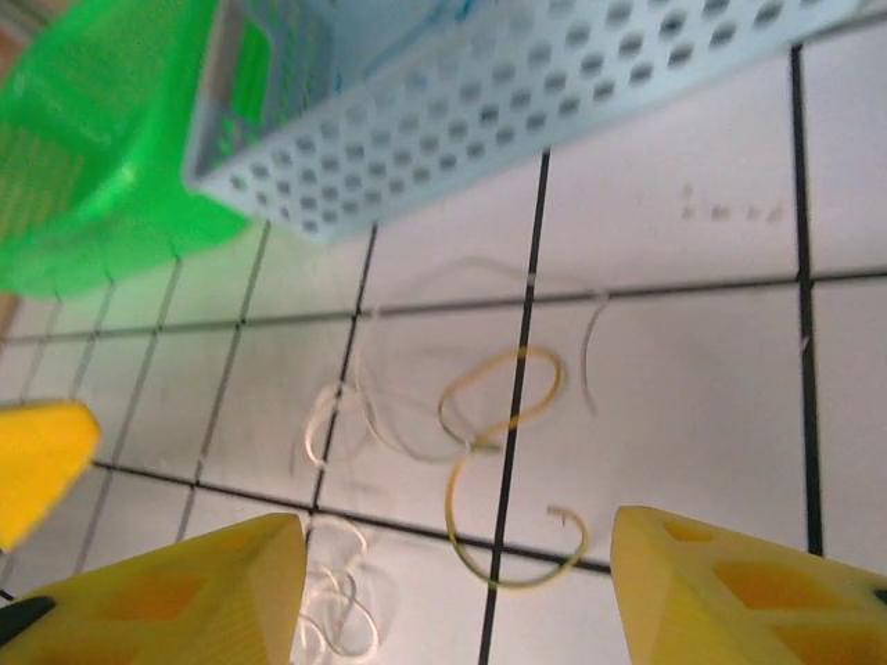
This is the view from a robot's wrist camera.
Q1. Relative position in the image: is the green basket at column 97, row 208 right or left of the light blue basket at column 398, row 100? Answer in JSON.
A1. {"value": "left"}

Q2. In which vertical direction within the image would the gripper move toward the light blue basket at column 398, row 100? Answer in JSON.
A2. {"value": "up"}

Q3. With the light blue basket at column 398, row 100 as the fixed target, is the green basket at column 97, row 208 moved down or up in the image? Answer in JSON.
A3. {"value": "up"}

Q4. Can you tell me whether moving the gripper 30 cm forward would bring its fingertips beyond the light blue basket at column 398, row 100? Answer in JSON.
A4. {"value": true}

